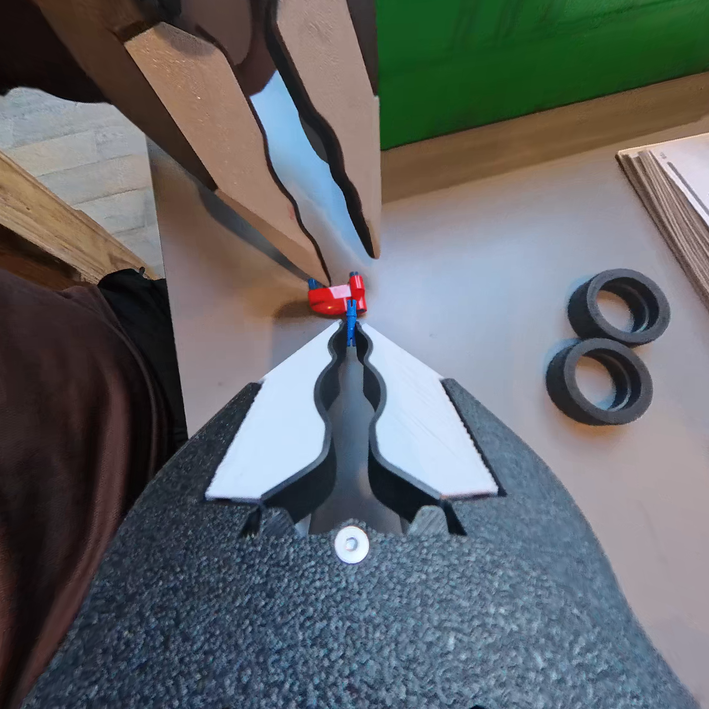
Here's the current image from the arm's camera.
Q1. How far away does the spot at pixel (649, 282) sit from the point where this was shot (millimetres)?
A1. about 155 mm

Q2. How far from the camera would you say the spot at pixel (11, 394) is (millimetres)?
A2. about 160 mm

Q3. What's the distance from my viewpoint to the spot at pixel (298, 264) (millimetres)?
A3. about 142 mm

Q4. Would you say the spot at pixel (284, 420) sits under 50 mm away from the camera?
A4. nope

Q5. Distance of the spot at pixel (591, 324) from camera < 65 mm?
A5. nope

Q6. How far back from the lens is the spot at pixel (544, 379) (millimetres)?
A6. about 157 mm

